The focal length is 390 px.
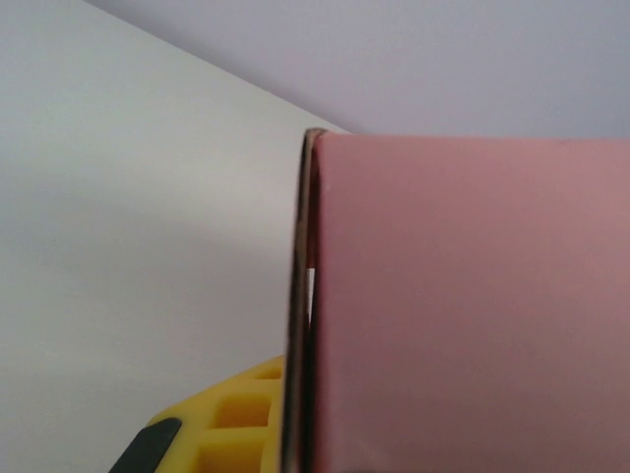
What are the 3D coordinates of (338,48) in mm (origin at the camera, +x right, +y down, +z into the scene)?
(36, -255, 522)

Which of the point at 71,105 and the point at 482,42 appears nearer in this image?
the point at 71,105

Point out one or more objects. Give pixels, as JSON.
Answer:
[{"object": "pink card", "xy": [473, 304]}]

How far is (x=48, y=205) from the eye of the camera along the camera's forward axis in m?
0.262

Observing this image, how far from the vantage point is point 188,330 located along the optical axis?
25.8cm

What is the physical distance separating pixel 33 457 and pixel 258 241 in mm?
206

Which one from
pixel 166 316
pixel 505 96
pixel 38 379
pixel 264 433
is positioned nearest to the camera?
pixel 264 433

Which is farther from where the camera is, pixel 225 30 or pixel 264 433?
pixel 225 30

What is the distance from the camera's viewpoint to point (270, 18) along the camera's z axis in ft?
1.617

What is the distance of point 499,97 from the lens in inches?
22.54

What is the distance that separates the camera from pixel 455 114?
1.956 ft

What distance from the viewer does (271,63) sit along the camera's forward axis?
538 mm

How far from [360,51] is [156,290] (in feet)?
1.399

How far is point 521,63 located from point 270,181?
40.5 cm

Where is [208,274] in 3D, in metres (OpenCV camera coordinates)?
(-0.079, 0.029, 0.293)

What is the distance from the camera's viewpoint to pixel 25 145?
0.922 feet

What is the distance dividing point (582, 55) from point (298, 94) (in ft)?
1.298

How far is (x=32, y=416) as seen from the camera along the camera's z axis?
19.0 centimetres
